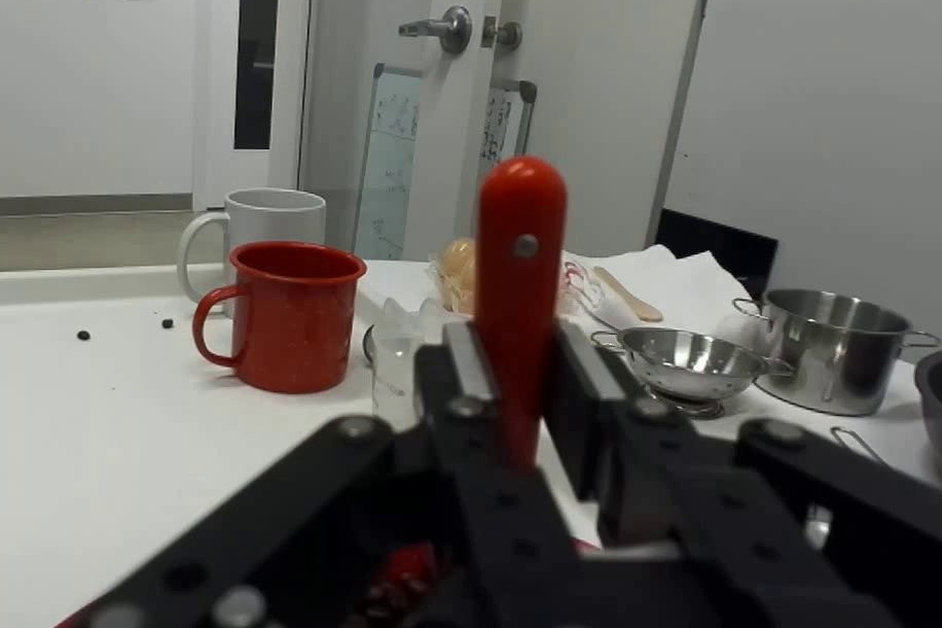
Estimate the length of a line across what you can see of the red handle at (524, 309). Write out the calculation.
Physical size: about 1.7 cm
Edges: (474, 305), (555, 312)
Size in the image = sqrt((555 - 474)^2 + (312 - 305)^2) = 81 px
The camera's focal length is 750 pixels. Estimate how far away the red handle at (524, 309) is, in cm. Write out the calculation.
Depth = focal length * physical size / size in the image = 750 * 1.7 / 81 = 15.7 cm
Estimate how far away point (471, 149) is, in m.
1.455
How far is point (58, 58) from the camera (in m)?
2.980
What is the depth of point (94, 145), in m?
3.153
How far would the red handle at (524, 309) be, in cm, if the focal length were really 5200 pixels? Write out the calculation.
Depth = focal length * physical size / size in the image = 5200 * 1.7 / 81 = 109.1 cm
